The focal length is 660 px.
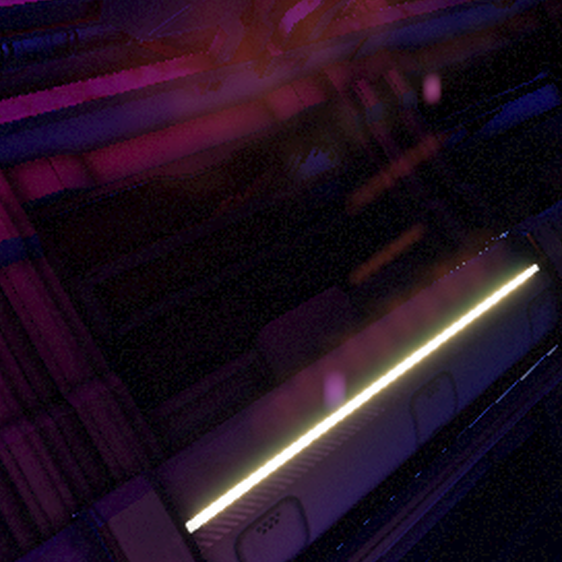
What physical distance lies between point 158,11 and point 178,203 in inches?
107

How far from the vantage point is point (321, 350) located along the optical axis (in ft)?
22.6

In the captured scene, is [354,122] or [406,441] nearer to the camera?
[406,441]

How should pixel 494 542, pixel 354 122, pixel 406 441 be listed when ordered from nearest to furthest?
1. pixel 406 441
2. pixel 494 542
3. pixel 354 122

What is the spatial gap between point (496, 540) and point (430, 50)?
6.66 meters

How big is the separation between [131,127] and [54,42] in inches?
66.6

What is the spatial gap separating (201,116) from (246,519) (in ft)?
14.5

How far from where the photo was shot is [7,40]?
4499mm

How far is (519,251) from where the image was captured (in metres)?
7.24

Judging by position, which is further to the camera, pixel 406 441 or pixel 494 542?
pixel 494 542

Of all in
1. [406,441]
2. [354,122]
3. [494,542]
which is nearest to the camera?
[406,441]

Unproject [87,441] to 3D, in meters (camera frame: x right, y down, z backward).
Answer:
(-1.47, 1.24, -5.80)

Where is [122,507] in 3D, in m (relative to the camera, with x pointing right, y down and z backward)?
(-1.00, 1.50, -4.90)

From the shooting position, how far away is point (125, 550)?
480 cm

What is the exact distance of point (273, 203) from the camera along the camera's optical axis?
7.65 m

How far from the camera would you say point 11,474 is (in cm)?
545

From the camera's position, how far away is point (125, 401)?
599cm

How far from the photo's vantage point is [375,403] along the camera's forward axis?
5879mm

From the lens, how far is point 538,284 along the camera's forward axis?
704 cm

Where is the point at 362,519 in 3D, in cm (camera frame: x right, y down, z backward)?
(78, 207, -599)

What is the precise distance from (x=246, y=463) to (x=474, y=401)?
267 centimetres

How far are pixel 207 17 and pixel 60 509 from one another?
3909mm
